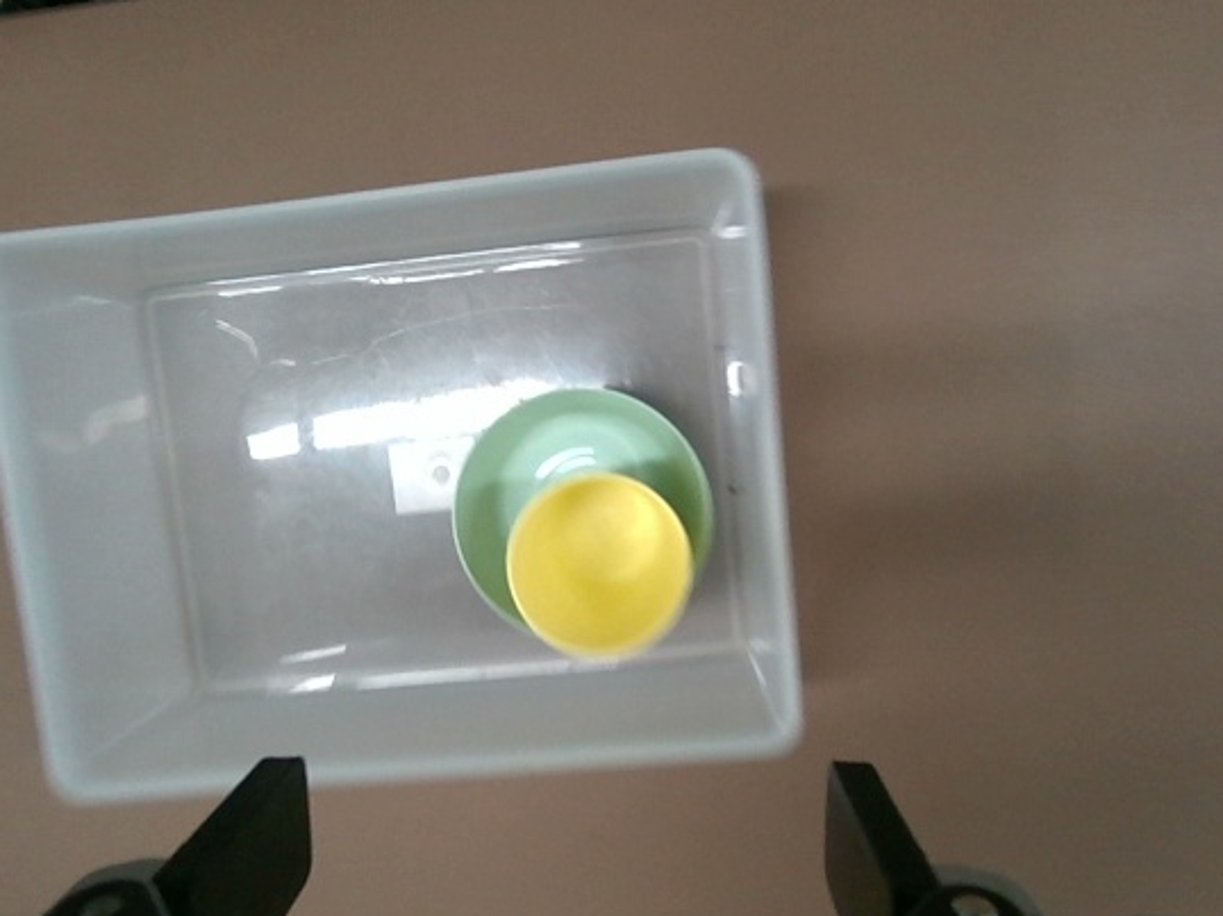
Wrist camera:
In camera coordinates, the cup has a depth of 37.8cm.
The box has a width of 32.3cm.
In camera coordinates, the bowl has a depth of 45.2cm.
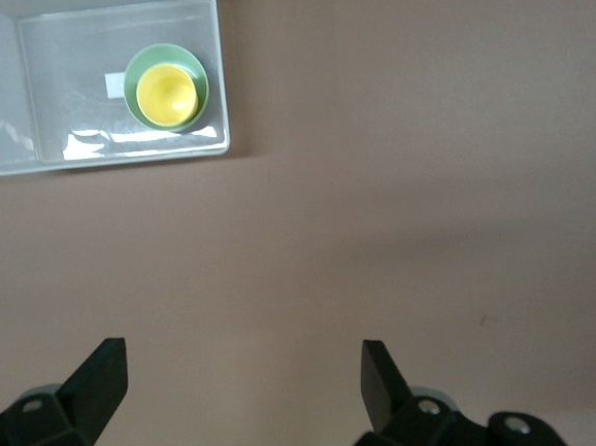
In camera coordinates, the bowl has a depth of 56.2cm.
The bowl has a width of 11.8cm.
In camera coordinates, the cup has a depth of 52.7cm.
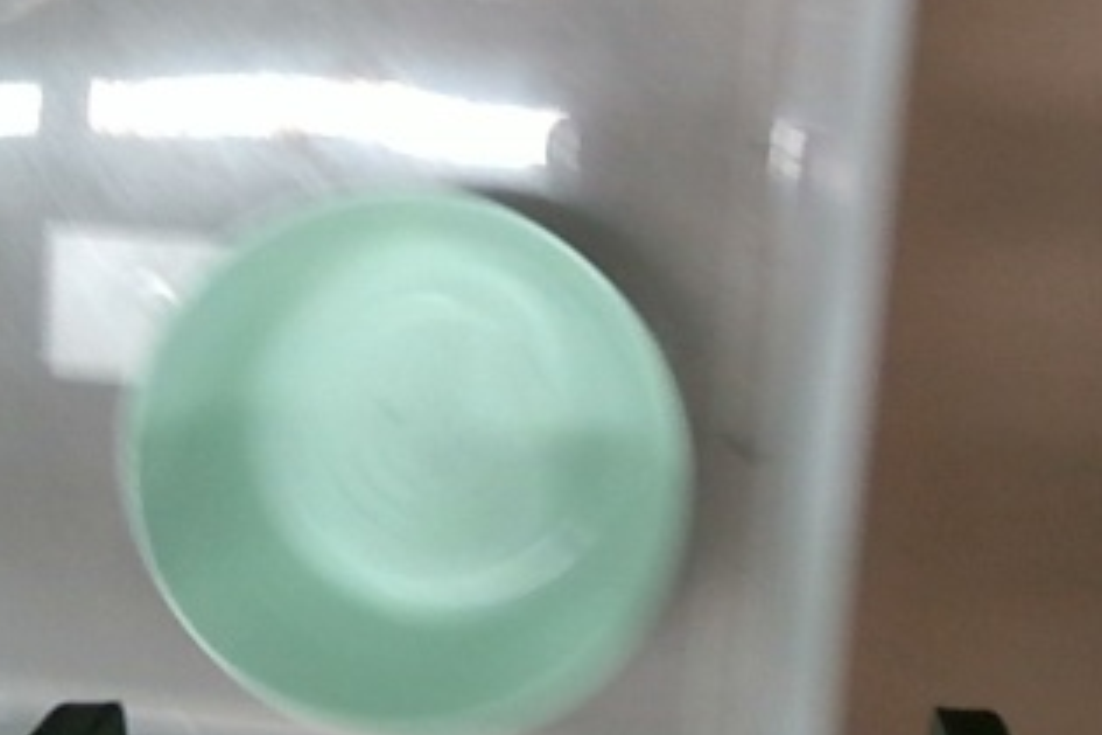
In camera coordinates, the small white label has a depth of 32.6cm.
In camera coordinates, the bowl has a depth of 32.7cm.
